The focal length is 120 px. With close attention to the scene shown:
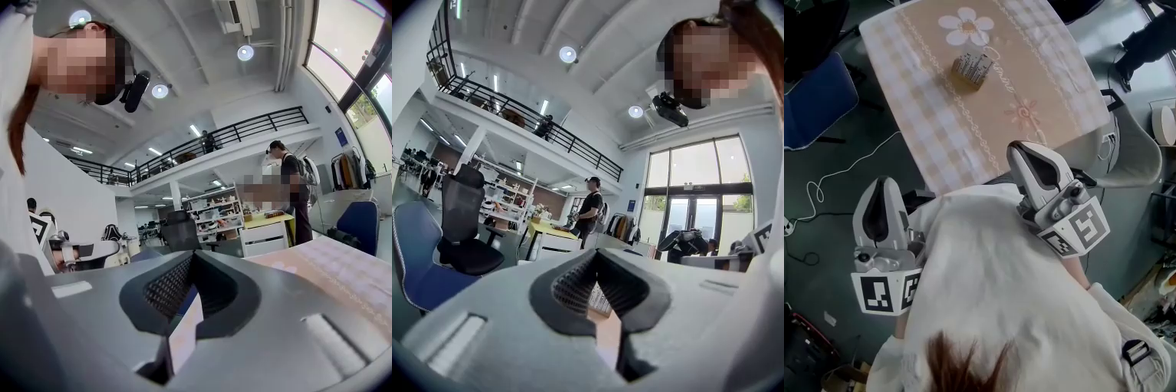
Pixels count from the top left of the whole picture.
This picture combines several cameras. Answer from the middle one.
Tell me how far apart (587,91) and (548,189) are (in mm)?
5912

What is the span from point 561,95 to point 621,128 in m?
3.191

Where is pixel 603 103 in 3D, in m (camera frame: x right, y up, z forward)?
(0.636, 4.100, 4.261)

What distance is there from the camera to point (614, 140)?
5107 millimetres

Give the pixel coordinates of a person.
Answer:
(588, 203)

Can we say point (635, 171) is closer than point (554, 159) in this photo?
No

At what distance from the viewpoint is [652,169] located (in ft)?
14.033

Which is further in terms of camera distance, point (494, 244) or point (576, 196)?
point (576, 196)

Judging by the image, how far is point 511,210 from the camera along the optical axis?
2940mm

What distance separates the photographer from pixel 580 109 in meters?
4.108

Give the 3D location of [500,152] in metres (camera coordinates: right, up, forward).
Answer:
(-3.809, 1.860, 4.199)

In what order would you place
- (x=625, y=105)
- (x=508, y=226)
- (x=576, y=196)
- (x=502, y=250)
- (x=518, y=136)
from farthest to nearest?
(x=576, y=196)
(x=625, y=105)
(x=508, y=226)
(x=518, y=136)
(x=502, y=250)

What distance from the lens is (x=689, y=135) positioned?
2.906 meters

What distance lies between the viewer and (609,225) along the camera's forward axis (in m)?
4.121

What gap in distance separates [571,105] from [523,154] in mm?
2705

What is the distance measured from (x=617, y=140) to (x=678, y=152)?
9.226 ft

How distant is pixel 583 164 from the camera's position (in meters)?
3.870

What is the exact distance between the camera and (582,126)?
4.311m
